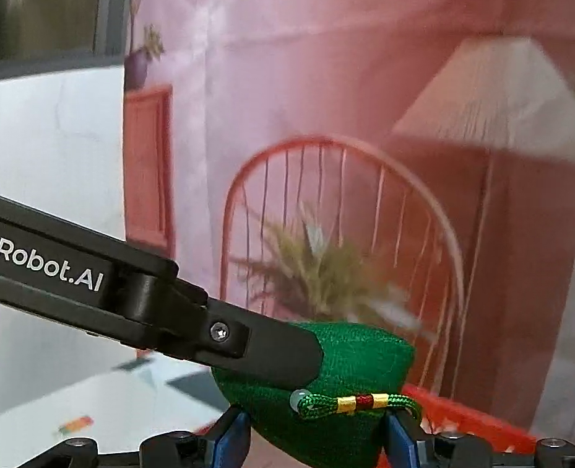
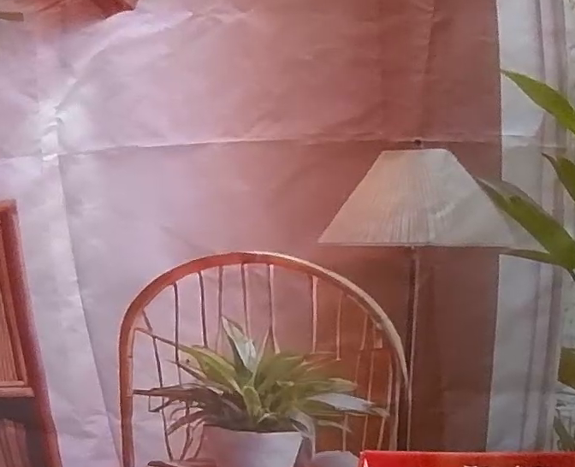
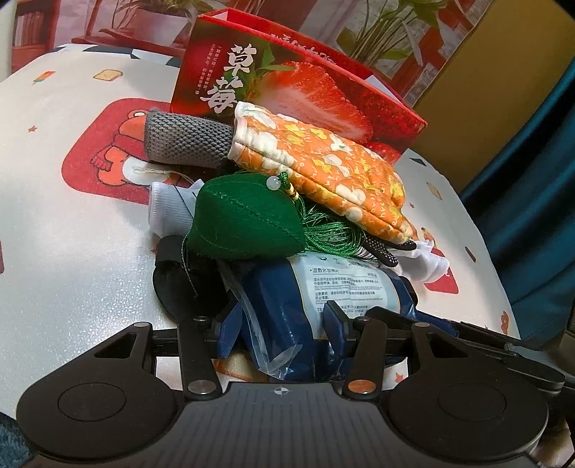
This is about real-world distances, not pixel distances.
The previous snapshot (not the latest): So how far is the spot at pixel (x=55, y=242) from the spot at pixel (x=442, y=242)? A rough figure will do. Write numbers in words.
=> Fifty centimetres
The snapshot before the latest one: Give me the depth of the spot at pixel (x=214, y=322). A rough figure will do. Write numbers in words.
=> Eighty-one centimetres
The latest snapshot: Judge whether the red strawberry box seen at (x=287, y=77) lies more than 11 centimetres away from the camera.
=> Yes
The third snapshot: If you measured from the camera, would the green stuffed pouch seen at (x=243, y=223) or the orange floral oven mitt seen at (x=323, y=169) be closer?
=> The green stuffed pouch
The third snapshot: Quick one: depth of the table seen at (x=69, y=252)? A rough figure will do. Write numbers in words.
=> Fourteen centimetres
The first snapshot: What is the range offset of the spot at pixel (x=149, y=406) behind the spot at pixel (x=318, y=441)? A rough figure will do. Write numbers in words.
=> Forty-two centimetres
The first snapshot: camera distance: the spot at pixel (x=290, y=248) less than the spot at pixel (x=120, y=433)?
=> No
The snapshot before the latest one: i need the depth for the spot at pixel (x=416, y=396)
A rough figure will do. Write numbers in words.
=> Seventy-nine centimetres
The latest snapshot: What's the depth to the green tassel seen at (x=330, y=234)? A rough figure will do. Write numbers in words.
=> Nineteen centimetres
